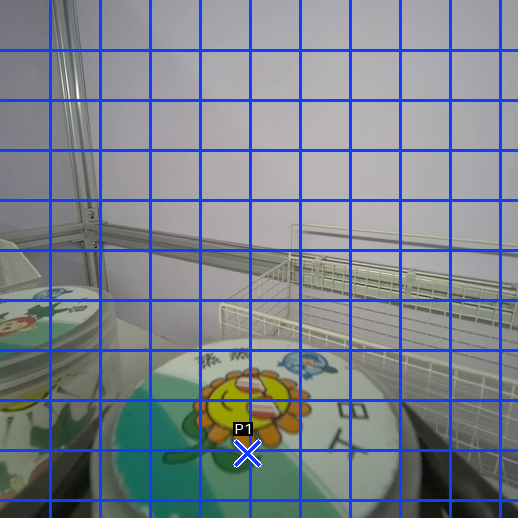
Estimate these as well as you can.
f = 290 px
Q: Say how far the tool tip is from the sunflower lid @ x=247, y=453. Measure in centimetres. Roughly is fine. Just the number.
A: 4
